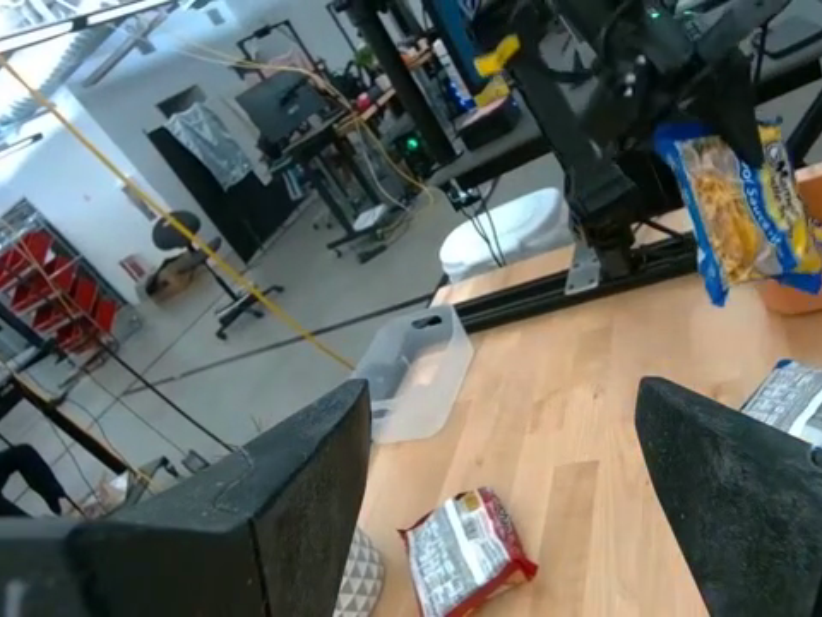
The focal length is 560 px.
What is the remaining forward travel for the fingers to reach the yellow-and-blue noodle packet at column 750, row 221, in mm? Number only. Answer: 307
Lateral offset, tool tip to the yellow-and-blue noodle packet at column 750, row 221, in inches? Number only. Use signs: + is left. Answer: -8.1
